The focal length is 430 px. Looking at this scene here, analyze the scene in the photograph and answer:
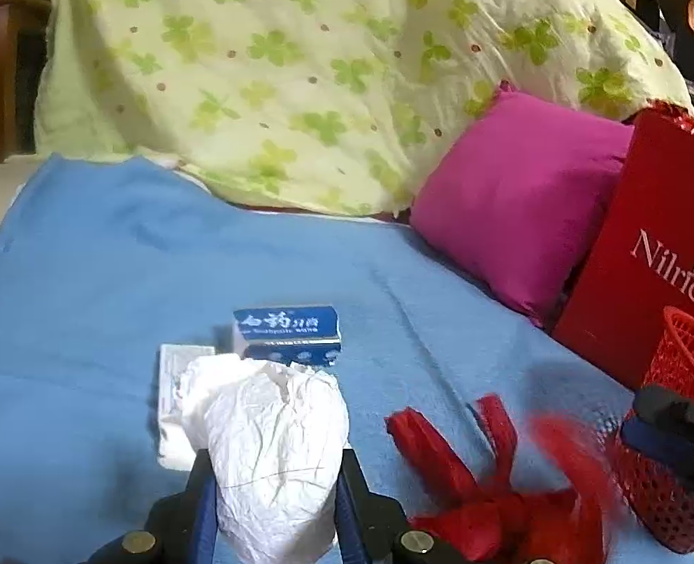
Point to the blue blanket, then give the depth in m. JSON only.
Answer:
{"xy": [75, 320], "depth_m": 0.347}

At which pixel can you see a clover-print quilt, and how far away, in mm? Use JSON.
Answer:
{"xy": [307, 33], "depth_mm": 915}

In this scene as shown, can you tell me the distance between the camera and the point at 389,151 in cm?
99.8

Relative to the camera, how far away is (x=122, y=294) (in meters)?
0.407

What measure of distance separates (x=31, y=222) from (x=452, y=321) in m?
0.571

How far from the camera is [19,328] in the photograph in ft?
1.031

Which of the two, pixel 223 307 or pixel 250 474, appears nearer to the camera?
pixel 250 474

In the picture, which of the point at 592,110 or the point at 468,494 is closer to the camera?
the point at 468,494

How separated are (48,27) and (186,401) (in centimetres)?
111.5

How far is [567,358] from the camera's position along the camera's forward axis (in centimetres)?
49.3

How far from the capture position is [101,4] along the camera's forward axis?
69.8 centimetres

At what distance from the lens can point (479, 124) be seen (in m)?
0.731

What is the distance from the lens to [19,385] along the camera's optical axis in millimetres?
254

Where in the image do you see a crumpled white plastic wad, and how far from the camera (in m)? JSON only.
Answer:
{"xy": [272, 453], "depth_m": 0.099}

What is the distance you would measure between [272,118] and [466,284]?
0.581 meters

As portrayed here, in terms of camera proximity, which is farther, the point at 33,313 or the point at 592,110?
the point at 592,110

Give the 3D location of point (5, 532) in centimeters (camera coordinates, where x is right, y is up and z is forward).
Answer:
(-19.0, -13.7, 15.3)

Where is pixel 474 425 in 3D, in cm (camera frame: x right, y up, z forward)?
(10.9, -11.3, 32.9)

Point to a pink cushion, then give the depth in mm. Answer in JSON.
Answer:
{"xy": [517, 208], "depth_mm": 575}

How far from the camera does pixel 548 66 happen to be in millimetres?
709

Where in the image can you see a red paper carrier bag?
[692,264]

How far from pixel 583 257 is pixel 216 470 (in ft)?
1.850
